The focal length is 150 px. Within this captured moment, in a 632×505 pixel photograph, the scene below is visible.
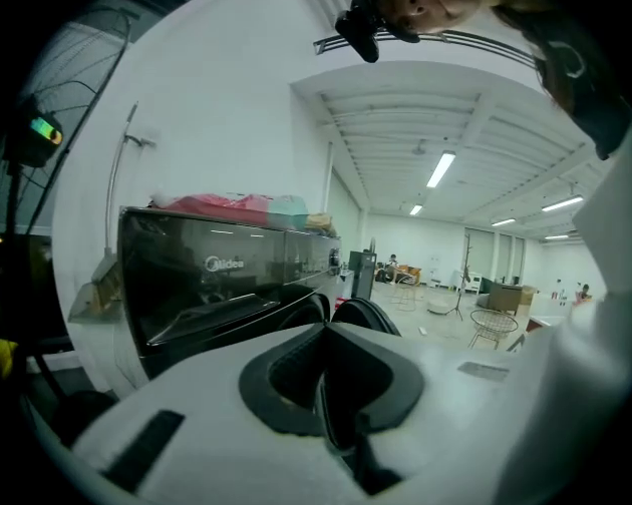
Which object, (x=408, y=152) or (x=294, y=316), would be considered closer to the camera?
(x=294, y=316)

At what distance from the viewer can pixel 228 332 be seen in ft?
0.53

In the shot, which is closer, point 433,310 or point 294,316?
point 294,316

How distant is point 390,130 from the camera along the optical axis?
169.1 centimetres

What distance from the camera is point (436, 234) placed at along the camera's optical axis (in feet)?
13.44

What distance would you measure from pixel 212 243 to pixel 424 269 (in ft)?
18.06

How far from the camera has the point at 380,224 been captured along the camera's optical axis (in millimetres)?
4662

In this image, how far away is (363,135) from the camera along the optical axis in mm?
1941

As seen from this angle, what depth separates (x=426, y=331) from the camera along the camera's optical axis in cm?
185.1

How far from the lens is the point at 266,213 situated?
0.24 meters

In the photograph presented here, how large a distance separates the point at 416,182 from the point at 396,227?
1743 millimetres

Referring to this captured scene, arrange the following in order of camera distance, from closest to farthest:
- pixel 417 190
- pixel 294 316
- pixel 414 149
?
1. pixel 294 316
2. pixel 414 149
3. pixel 417 190

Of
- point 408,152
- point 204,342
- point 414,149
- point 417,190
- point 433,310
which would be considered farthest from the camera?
point 417,190

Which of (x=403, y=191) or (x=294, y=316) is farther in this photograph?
(x=403, y=191)

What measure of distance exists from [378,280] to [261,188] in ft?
15.15

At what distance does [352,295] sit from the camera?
2781mm

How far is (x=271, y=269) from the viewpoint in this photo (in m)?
0.23

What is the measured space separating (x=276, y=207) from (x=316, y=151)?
1.91 m

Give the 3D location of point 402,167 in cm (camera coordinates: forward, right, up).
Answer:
(256.7, 173.7, 170.8)

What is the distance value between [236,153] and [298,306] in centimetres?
103.2

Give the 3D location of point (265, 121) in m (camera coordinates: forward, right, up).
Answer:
(0.940, -0.400, 1.027)

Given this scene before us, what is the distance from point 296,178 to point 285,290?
4.822 feet

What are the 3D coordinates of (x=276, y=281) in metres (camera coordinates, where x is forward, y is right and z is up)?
(0.237, -0.063, -0.046)
